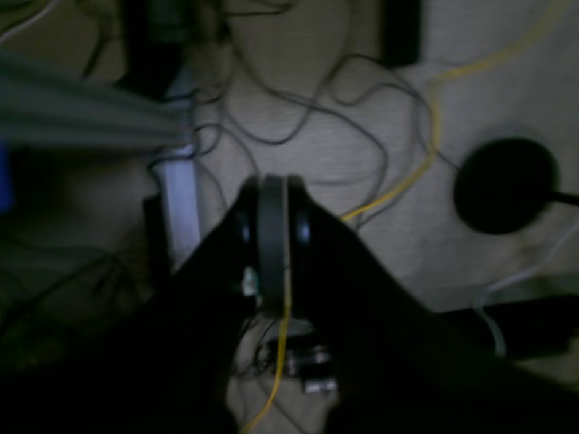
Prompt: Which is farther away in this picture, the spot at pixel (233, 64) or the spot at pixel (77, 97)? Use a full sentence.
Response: Of the spot at pixel (233, 64) and the spot at pixel (77, 97), the camera is farther from the spot at pixel (233, 64).

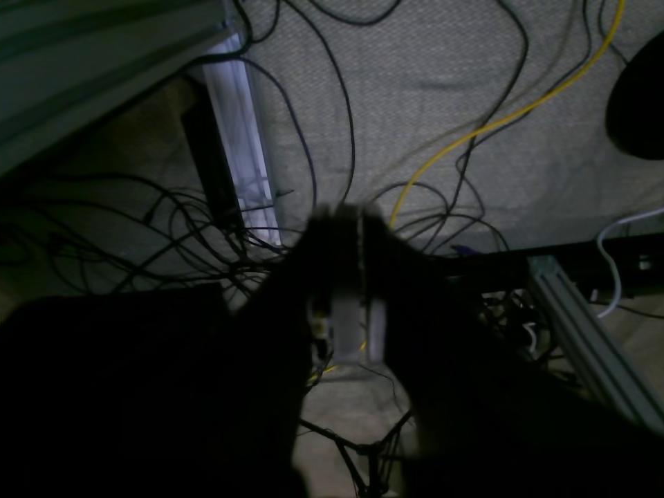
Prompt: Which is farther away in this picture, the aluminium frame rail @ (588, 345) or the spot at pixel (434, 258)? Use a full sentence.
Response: Of the aluminium frame rail @ (588, 345) and the spot at pixel (434, 258), the camera is farther from the spot at pixel (434, 258).

